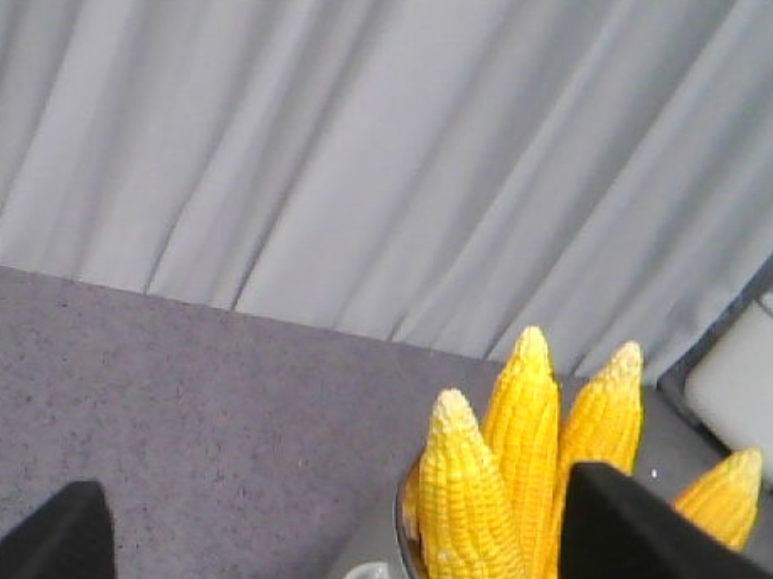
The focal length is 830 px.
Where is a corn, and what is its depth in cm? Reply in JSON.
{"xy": [477, 578], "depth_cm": 37.7}
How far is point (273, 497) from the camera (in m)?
0.588
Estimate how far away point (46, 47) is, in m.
0.608
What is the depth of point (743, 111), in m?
0.841
